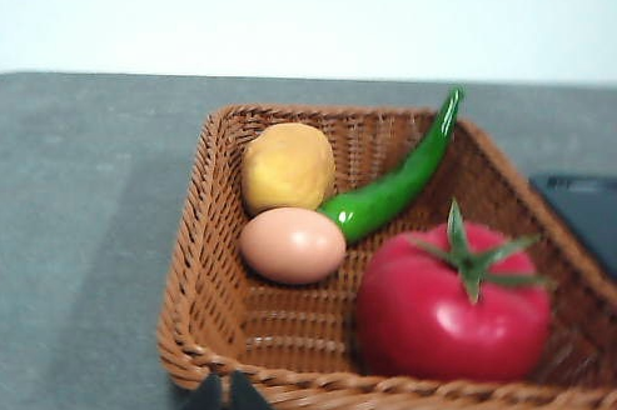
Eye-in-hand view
If the glossy red tomato at pixel [451, 311] were packed so it is in the same image column as the yellow oval fruit at pixel [287, 168], would that mean pushing it right? no
Tap the egg at pixel [292, 245] on its left side, camera view. Does the egg at pixel [292, 245] end up farther or closer, relative to the glossy red tomato at pixel [451, 311]? closer
Starting above the egg at pixel [292, 245], does the gripper need to move left in the image to reach the green chili pepper at pixel [398, 180]? no
Plotting raw top-origin pixel (x, y) centers on a standard y-up chart, which point sits nearer the chart's top, the egg at pixel [292, 245] or the green chili pepper at pixel [398, 180]? the egg
Mirror the photo across its vertical centre line. From the yellow oval fruit at pixel [287, 168], which way is the green chili pepper at pixel [398, 180] now, left or right? left
